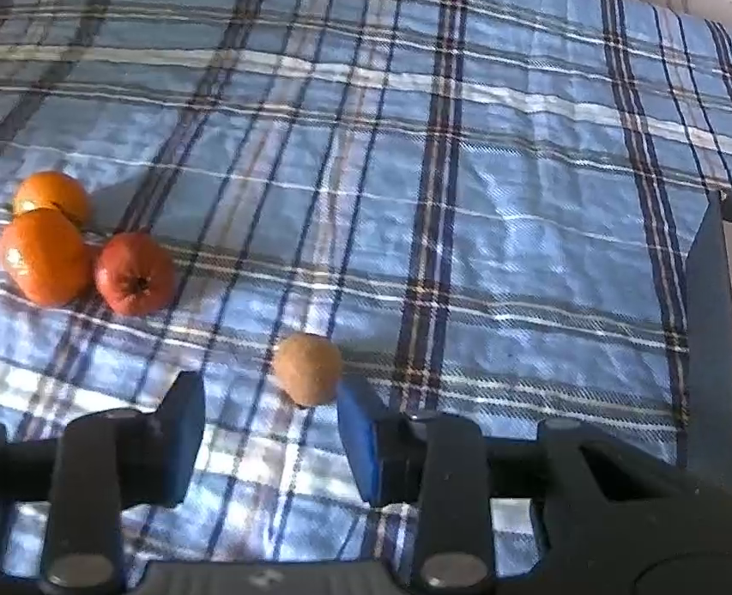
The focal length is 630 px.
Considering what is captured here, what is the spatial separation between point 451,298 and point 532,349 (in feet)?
0.122

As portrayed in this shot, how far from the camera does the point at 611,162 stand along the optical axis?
0.296m

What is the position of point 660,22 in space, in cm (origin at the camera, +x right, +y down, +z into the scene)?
(20.3, -17.4, 36.5)

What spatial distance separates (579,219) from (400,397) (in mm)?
120

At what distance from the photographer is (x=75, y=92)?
32.2 centimetres

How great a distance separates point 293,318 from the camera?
0.774ft

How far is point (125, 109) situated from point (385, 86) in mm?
140

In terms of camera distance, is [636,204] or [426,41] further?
[426,41]

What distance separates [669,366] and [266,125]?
0.708ft

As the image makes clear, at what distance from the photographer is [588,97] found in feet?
1.080

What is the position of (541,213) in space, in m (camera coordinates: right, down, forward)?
(0.078, -0.035, 0.272)

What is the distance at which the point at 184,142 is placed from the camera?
0.295 m

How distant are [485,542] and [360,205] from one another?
0.712 ft

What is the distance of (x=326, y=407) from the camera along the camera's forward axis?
0.215 meters

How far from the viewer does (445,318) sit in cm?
23.8

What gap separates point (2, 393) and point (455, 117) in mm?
245

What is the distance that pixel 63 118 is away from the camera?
1.010ft

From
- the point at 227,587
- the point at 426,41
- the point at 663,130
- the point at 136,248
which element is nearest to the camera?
the point at 227,587

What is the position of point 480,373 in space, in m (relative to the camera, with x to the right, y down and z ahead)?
(0.041, 0.027, 0.224)

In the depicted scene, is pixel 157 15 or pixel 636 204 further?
pixel 157 15

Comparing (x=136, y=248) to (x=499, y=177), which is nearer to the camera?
(x=136, y=248)

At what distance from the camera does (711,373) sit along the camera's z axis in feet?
0.645

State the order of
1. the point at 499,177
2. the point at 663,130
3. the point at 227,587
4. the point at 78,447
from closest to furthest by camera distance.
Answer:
the point at 227,587
the point at 78,447
the point at 499,177
the point at 663,130
